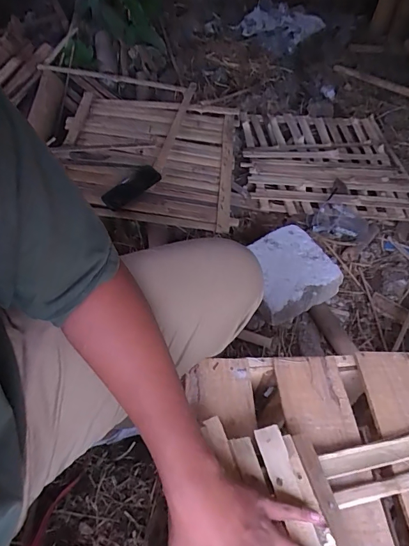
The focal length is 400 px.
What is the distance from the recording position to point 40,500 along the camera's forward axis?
69.7 cm

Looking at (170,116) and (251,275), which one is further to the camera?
(170,116)

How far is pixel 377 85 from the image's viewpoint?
1.573 meters

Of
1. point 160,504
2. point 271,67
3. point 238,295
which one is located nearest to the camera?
point 238,295

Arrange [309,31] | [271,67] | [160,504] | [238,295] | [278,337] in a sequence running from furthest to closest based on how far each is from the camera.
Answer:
[309,31] → [271,67] → [278,337] → [160,504] → [238,295]

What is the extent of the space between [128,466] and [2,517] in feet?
1.486

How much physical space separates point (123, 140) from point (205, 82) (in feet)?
1.732

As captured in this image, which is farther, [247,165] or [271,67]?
[271,67]

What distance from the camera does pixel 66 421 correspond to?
1.478ft

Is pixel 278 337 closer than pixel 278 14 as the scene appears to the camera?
Yes

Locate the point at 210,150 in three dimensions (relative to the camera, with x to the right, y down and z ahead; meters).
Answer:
(0.016, -0.351, 1.143)

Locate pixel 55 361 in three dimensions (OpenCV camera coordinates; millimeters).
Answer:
(-167, 99, 442)

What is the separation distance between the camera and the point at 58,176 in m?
0.345

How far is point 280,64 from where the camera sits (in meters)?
1.549

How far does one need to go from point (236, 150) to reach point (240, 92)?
0.293 metres

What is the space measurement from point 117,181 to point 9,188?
0.809m

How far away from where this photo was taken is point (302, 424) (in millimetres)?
508

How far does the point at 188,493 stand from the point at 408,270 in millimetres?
942

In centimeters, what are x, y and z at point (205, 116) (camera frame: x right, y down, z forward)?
(0.2, -47.6, 121.4)

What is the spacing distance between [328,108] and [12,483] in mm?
1460

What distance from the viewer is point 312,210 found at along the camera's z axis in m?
1.139

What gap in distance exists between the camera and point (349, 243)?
1114 millimetres

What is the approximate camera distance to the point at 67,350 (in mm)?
446
